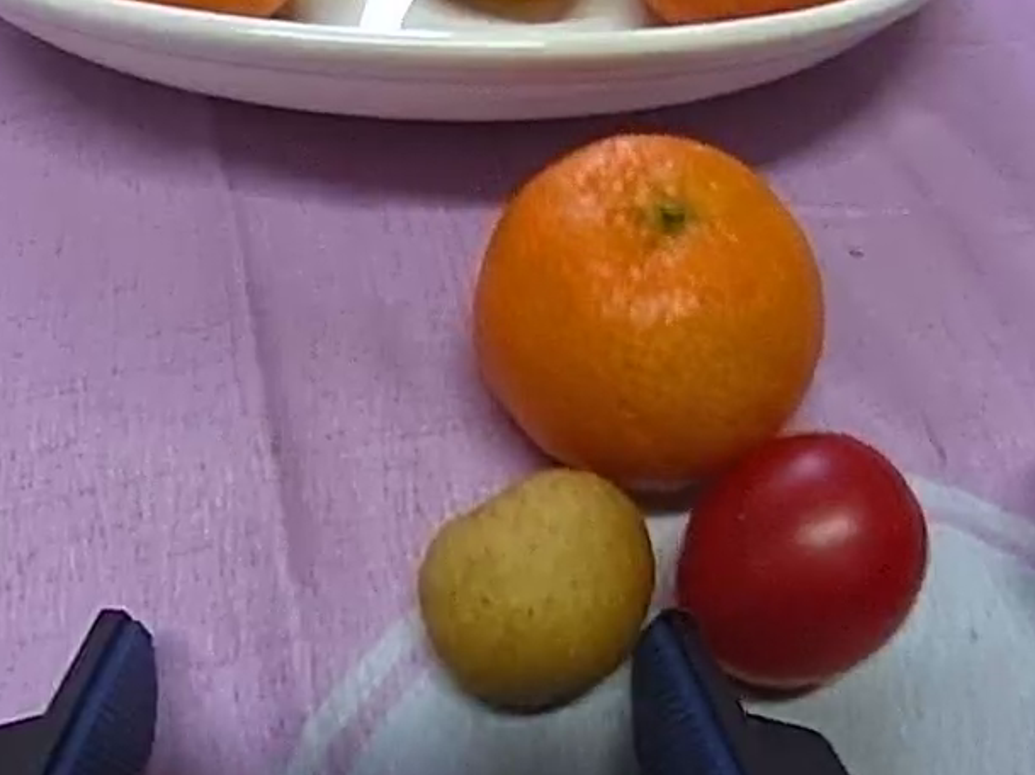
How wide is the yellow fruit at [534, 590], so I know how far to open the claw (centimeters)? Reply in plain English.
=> I'd estimate 2.7 cm.
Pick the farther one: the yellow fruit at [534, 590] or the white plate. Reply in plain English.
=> It's the white plate.
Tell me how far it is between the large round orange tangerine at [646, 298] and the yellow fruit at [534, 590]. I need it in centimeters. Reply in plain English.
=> Somewhere around 3.4 cm.
